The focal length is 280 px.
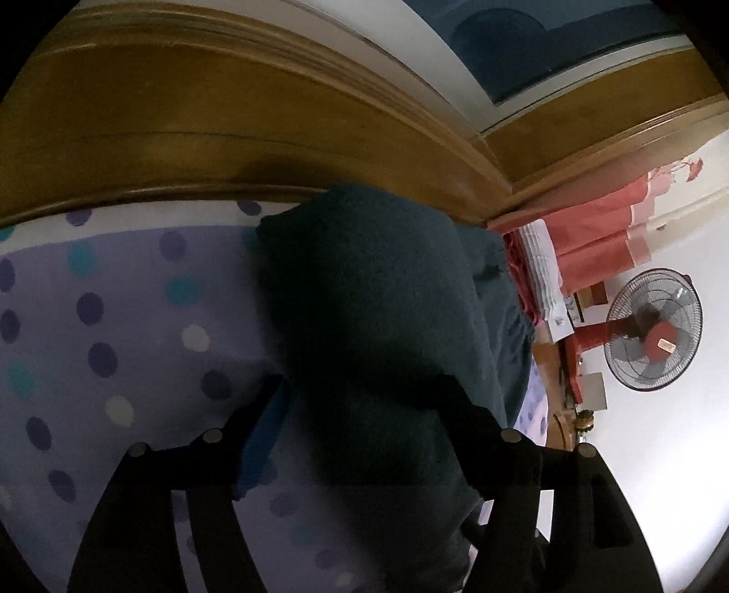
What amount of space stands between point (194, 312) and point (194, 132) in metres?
0.074

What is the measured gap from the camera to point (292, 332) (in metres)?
0.118

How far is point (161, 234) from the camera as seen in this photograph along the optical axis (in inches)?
3.47

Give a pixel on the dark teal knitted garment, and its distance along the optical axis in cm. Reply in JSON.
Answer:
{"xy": [364, 292], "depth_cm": 10.5}

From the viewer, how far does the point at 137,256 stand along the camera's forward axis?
0.080m

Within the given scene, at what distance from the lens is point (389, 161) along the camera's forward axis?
0.172 metres

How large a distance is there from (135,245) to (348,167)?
0.427ft

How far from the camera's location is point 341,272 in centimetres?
10.4

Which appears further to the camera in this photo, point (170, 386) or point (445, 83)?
point (445, 83)

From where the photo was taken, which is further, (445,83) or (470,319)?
(445,83)

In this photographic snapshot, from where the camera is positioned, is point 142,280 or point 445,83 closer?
point 142,280

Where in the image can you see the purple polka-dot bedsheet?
(114, 319)

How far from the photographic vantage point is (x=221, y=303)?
0.331ft

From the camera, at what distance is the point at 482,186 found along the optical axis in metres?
0.279

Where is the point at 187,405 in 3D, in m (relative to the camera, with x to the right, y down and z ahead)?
(-0.061, 0.035, 0.079)

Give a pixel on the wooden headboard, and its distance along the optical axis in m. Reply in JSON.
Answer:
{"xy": [227, 127], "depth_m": 0.090}

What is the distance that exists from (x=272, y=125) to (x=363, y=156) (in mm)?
68

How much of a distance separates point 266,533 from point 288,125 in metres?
0.177

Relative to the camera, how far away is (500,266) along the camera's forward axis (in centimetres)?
31.6

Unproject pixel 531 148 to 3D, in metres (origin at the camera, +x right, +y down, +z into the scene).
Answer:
(0.235, -0.220, 0.295)
